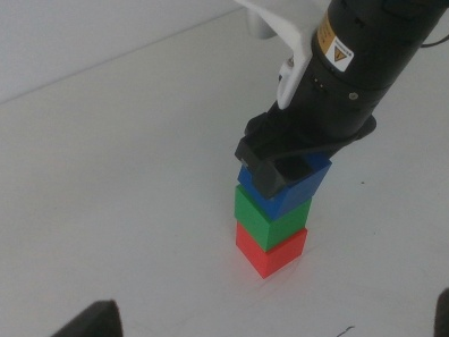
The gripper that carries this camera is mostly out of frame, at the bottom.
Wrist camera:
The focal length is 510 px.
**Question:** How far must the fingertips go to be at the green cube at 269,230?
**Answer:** 333 mm

